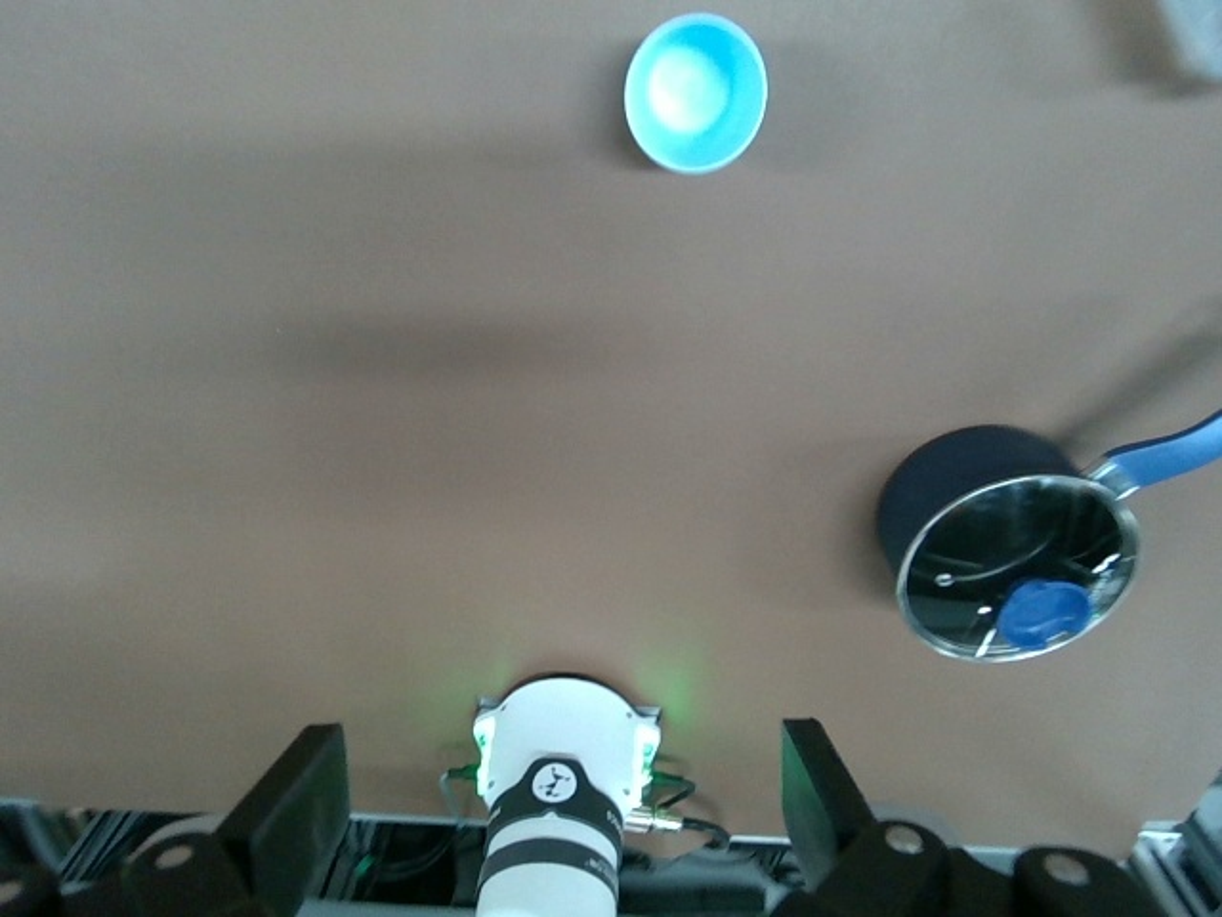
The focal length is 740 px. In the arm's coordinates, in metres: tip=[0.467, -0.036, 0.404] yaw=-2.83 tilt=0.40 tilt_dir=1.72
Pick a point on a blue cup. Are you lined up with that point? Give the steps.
Blue cup: pixel (697, 81)
Spot straight below the gripper: (632, 262)
Error right in the image ≈ 0.039 m
Error up in the image ≈ 0.115 m
Image right, in the arm's axes = (cos(yaw), sin(yaw)) = (cos(-2.83), sin(-2.83)) = (-0.952, -0.307)
Image up, in the arm's axes = (-sin(yaw), cos(yaw)) = (0.307, -0.952)
Move = error right * image right + error up * image up = 0.039 * (-0.952, -0.307) + 0.115 * (0.307, -0.952) = (-0.002, -0.121) m
New position = tip + move = (0.467, -0.036) + (-0.002, -0.121) = (0.465, -0.157) m
Length of the move = sqrt((-0.002)^2 + (-0.121)^2) = 0.121 m
Lined up (within 0.02 m)? 0.121 >= 0.02, so no
